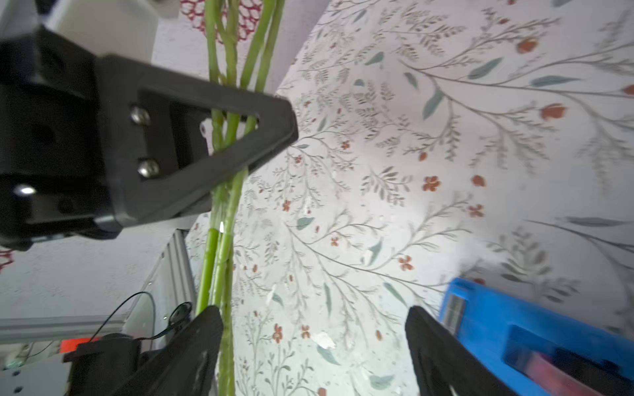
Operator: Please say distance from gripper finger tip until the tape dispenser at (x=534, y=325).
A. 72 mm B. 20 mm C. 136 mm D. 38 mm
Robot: C
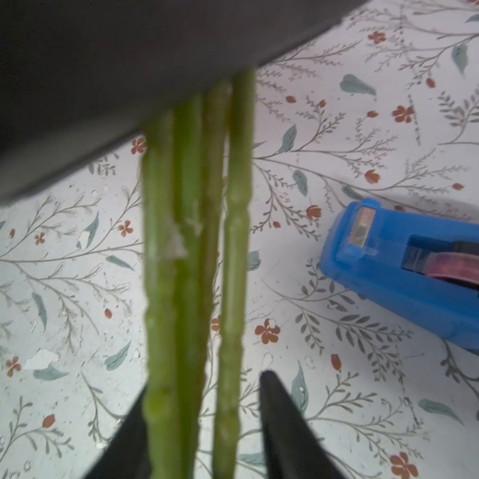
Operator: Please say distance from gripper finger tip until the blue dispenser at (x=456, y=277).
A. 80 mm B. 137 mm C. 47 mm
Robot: B
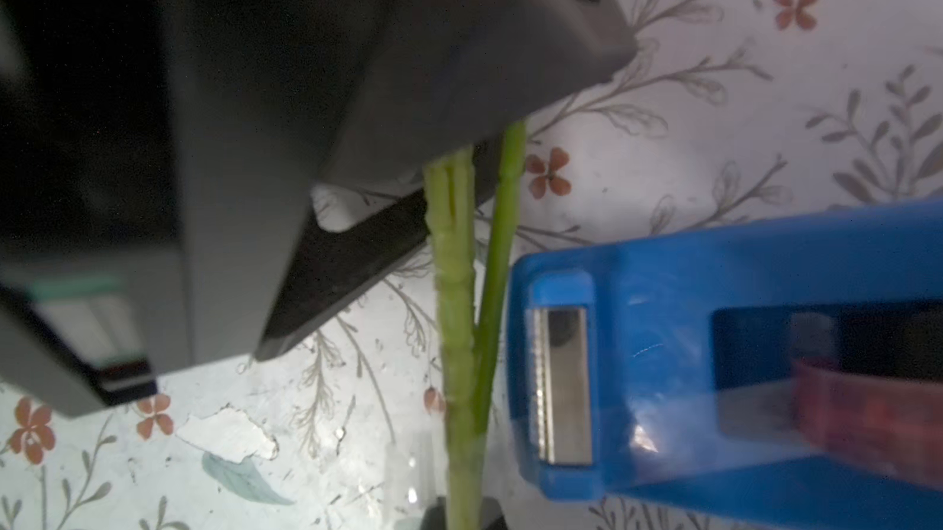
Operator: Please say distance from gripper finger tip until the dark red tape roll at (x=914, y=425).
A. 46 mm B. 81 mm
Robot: B
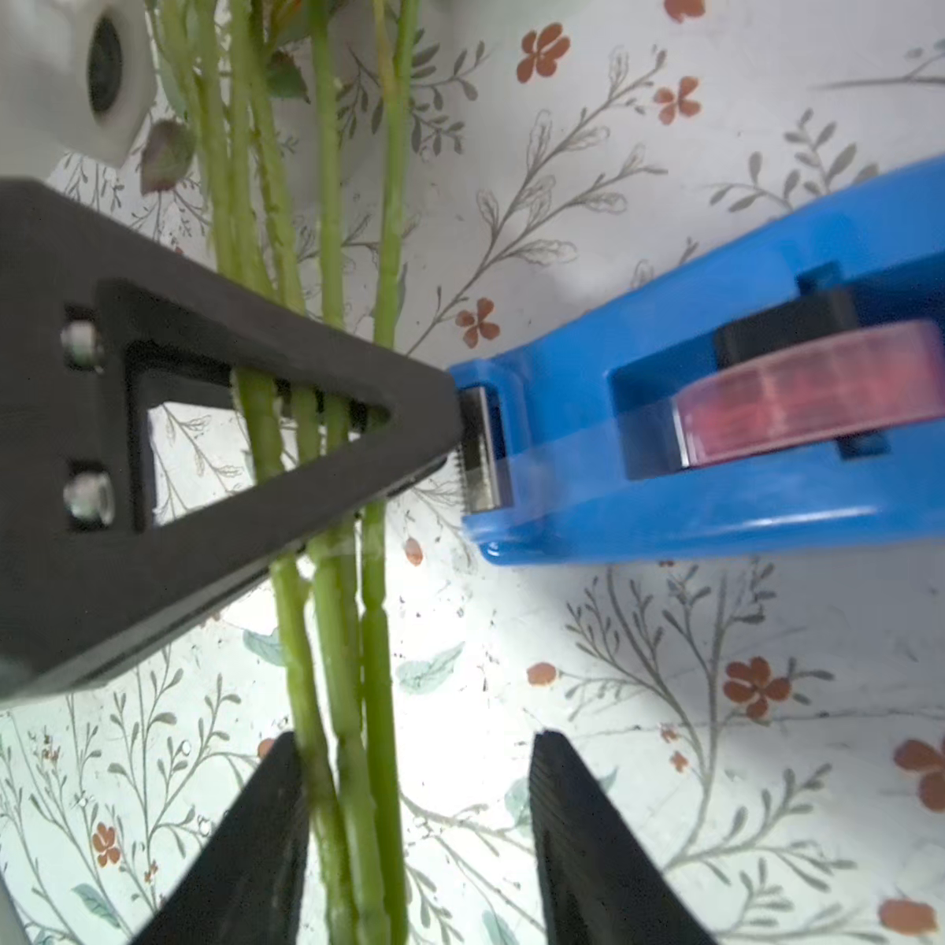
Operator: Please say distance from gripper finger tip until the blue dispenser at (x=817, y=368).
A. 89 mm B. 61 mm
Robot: A
